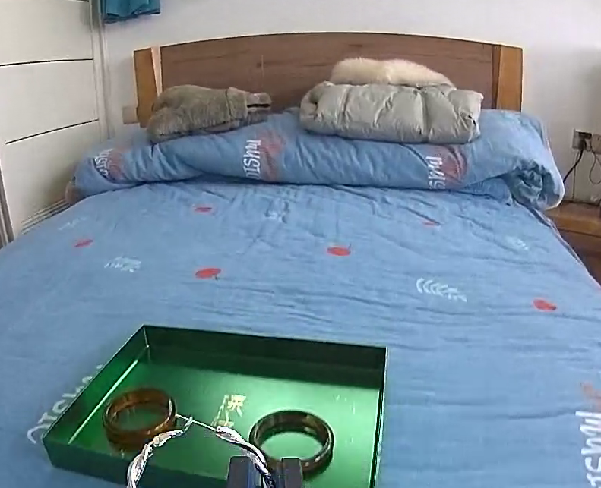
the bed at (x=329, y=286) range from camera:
73.6 cm.
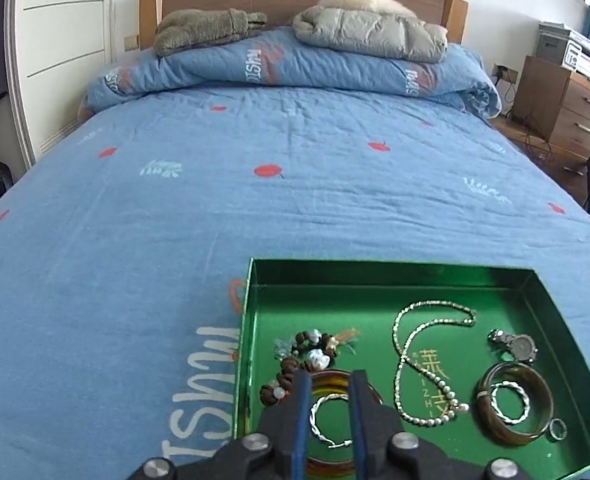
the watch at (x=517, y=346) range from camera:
22.5 cm.
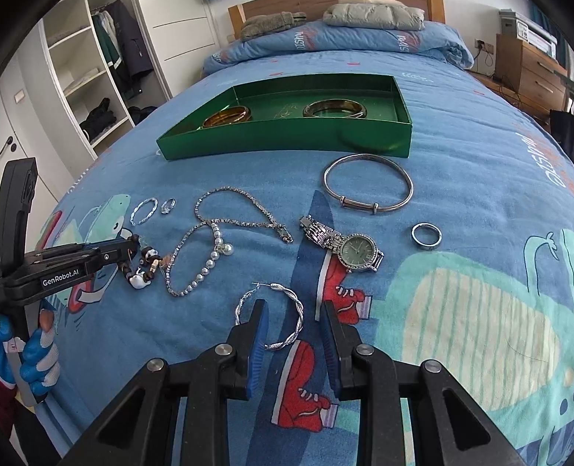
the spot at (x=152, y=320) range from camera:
13.5 cm.
